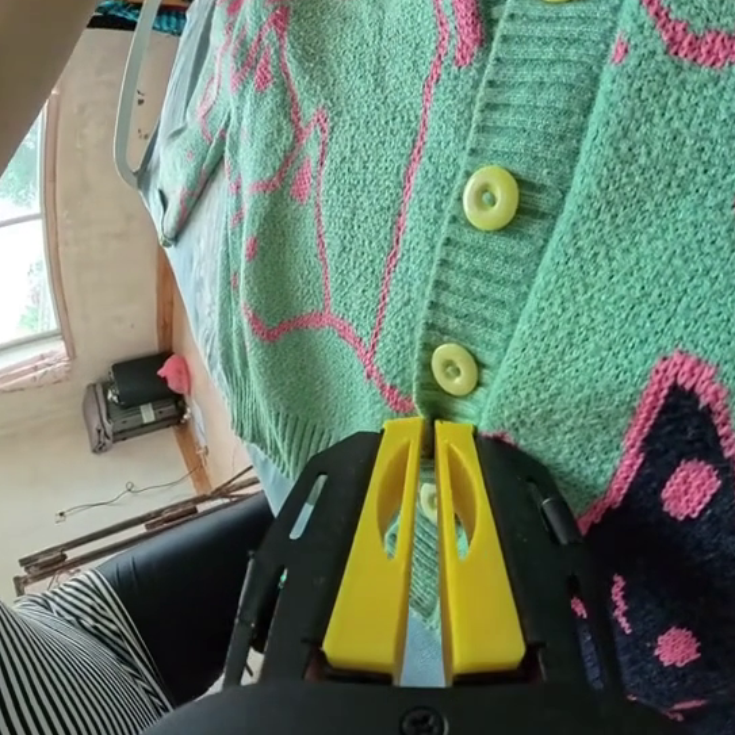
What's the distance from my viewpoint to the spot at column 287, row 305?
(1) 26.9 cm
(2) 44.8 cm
(1) 26.9 cm
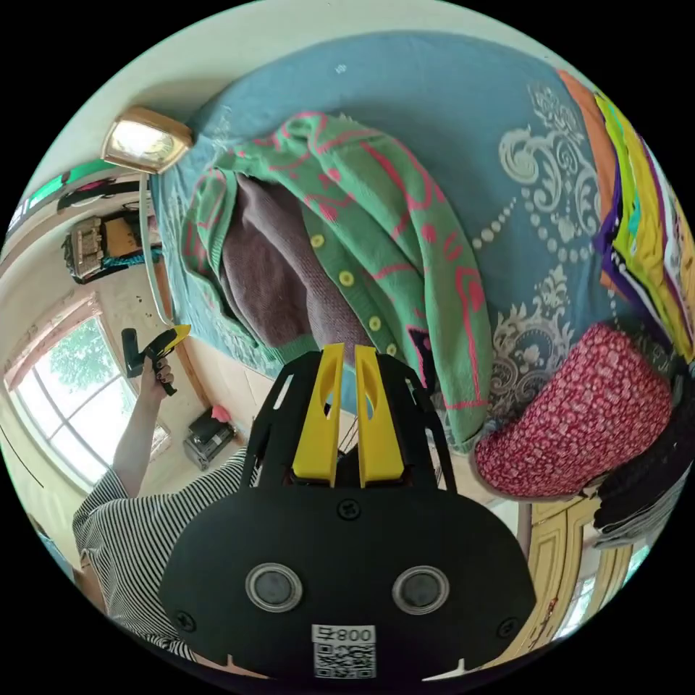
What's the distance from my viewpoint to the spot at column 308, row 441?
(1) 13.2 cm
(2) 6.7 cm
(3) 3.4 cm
(2) 6.7 cm
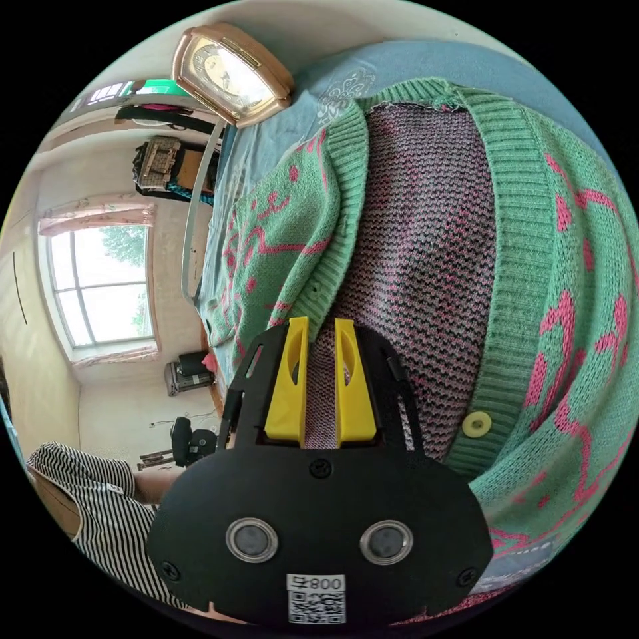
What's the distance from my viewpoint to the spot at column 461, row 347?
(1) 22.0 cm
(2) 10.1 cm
(2) 10.1 cm
